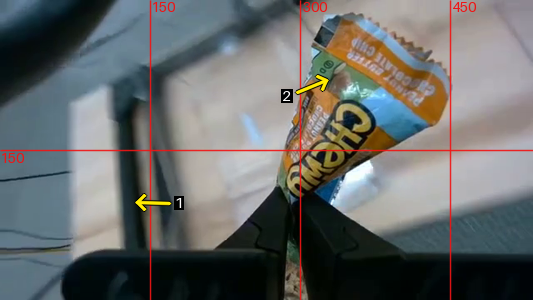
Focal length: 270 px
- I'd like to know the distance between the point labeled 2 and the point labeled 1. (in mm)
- About 335 millimeters
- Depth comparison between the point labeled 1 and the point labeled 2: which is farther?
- The point labeled 1
